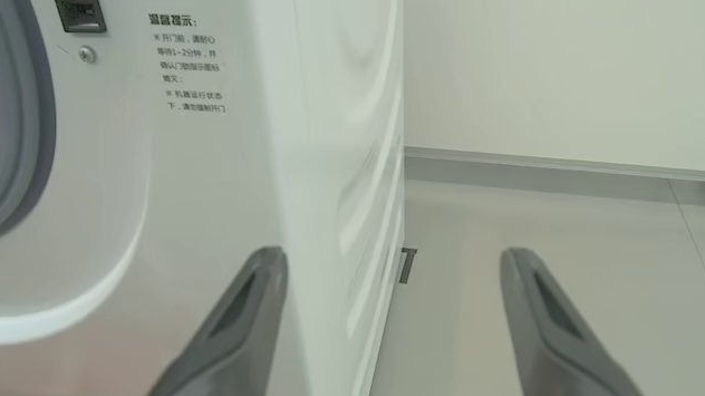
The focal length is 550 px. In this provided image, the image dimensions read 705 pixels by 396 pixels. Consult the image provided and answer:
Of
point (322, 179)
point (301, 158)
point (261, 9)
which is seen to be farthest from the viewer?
point (322, 179)

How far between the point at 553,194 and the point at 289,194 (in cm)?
75.1

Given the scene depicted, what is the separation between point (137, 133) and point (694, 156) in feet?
2.759

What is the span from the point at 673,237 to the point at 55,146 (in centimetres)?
83.6

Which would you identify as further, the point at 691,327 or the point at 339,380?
the point at 691,327

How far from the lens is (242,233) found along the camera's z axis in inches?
11.59

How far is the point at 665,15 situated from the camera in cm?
72.1

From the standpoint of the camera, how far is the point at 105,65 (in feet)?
0.892

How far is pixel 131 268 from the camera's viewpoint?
0.325m

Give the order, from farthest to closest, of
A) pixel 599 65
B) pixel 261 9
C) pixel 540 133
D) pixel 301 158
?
pixel 540 133, pixel 599 65, pixel 301 158, pixel 261 9

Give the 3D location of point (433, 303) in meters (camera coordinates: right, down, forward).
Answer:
(0.108, 0.140, 0.724)

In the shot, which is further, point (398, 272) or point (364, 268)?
point (398, 272)

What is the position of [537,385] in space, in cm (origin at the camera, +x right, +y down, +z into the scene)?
(2.9, 3.0, 8.5)

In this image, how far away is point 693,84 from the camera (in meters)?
0.766

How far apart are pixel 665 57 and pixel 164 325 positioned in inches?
29.19

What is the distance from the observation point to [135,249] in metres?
0.315

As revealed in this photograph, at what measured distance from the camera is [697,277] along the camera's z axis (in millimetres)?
746

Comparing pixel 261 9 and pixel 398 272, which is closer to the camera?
pixel 261 9

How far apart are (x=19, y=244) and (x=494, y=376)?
49.1cm

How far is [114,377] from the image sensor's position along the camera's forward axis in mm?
393

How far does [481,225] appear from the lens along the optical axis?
33.97 inches

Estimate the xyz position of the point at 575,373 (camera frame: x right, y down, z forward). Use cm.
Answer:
(3.2, 2.5, 7.6)

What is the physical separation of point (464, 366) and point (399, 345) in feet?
0.266
